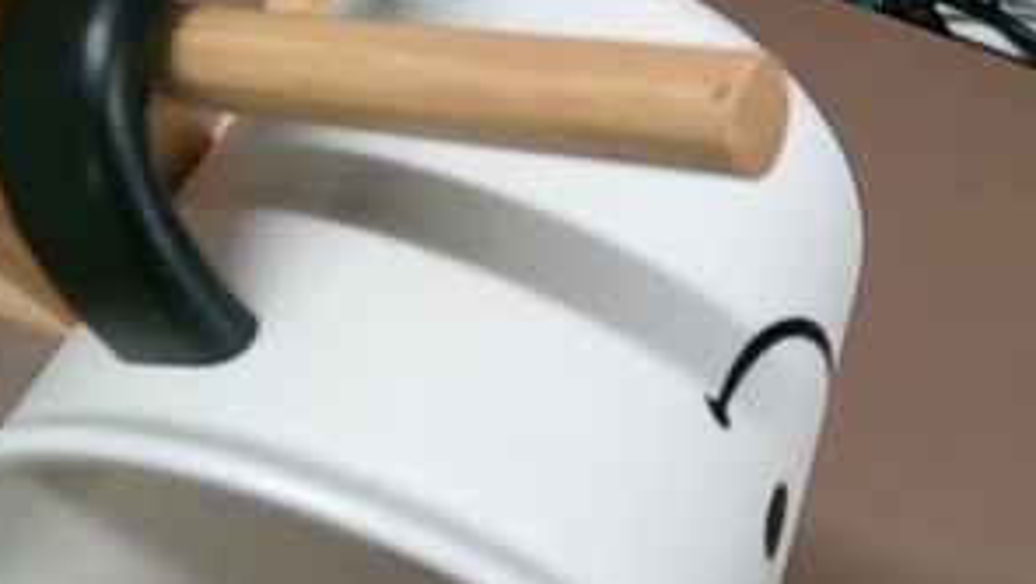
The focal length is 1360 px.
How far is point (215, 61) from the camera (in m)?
0.117
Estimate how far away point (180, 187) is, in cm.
14.8
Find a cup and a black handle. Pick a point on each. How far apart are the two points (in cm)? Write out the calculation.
Cup: pixel (519, 410), depth ≈ 12.5 cm
Black handle: pixel (78, 36), depth ≈ 11.4 cm
Offset across the image ≈ 4.9 cm
Depth offset = 12.5 - 11.4 = 1.1 cm
Straight-line distance = √(offset across the image² + depth offset²) = √(4.9² + 1.1²) = 5.0 cm
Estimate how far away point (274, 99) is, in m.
0.115
